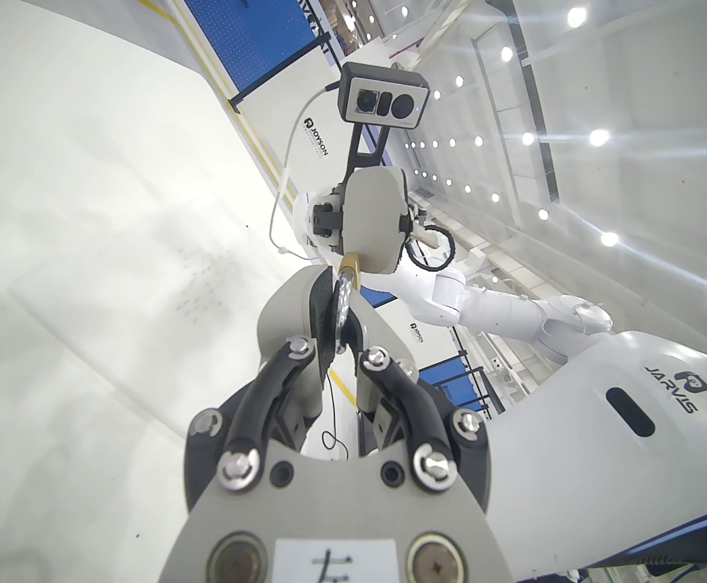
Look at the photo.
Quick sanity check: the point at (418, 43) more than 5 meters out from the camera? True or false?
True.

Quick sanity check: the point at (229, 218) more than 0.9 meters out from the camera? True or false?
False.

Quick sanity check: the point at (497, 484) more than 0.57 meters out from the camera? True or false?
False.

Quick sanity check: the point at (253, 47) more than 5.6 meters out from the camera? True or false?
False.

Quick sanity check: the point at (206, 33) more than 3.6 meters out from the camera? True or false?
False.

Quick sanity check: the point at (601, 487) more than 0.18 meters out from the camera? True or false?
True.

